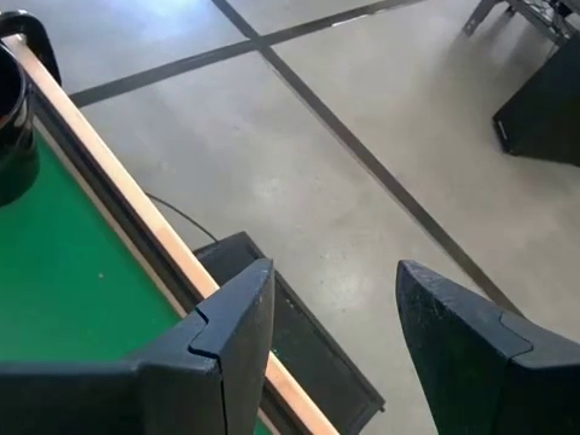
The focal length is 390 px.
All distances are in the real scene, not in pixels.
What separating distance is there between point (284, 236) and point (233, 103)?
63.2 cm

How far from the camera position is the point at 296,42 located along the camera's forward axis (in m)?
1.941

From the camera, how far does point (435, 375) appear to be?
3.21 inches

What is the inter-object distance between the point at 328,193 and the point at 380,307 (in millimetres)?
474

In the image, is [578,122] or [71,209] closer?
[71,209]

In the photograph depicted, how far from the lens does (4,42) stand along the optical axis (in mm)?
490

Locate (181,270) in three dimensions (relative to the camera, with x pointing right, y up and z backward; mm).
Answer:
(-111, -54, -412)

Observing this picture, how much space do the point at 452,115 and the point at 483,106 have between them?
247mm

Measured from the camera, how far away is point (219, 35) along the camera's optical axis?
1.828m

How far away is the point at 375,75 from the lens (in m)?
1.974

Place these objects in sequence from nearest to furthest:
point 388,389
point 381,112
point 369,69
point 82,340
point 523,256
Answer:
point 82,340 → point 388,389 → point 523,256 → point 381,112 → point 369,69

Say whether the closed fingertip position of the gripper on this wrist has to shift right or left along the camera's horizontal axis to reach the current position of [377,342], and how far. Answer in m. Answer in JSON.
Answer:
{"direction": "right", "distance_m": 0.276}

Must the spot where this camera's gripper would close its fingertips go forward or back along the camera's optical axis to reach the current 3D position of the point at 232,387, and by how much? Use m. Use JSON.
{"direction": "back", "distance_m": 0.042}

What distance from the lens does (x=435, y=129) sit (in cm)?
188.2

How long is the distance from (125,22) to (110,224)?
164.0 cm

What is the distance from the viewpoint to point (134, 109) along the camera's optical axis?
1.515 m

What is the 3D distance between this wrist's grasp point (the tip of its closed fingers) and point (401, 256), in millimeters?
1439

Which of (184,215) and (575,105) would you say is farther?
(575,105)

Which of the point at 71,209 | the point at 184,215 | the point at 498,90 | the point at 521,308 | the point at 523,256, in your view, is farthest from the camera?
the point at 498,90

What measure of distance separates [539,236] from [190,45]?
5.834ft

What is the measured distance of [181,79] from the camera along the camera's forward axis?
164.3 cm

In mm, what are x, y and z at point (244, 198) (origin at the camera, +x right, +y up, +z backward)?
(-163, 68, -1437)

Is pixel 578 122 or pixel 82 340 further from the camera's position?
pixel 578 122

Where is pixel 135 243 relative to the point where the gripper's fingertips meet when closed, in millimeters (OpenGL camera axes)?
(-179, -10, -315)

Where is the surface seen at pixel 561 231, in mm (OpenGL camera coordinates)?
(1258, -65, -1751)

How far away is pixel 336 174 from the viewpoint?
159.6 cm

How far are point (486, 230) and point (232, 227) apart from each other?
1079mm
